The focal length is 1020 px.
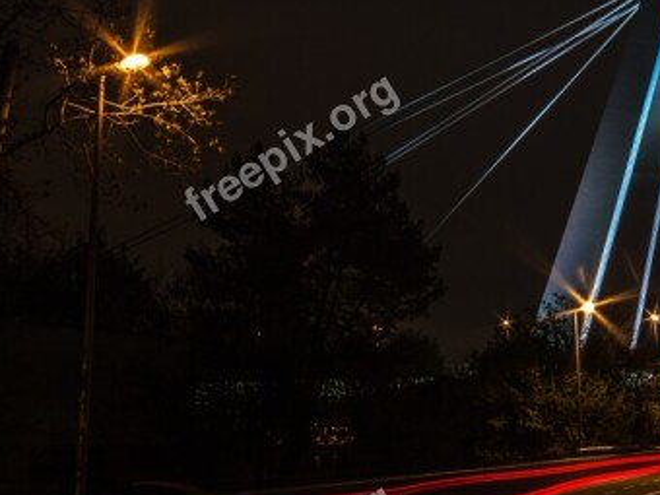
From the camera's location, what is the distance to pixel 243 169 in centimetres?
3213

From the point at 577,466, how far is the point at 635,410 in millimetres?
21937

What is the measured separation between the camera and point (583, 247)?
157ft

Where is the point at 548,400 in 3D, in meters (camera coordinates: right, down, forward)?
(9.54, 6.69, 44.66)

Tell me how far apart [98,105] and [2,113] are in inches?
67.3

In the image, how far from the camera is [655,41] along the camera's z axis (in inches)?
2076

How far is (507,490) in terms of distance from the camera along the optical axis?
2470cm

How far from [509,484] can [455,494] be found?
13.1 feet

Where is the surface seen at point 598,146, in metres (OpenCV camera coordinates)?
(13.29, -4.99, 50.15)

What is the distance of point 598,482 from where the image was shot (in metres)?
30.8

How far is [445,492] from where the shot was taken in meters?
21.4

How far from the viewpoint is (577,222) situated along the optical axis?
4870 cm

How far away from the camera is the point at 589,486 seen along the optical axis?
29.2 meters

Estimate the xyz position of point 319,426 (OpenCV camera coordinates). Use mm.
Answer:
(-354, 5988, 34469)

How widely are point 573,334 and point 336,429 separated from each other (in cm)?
1586

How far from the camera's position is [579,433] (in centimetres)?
4306
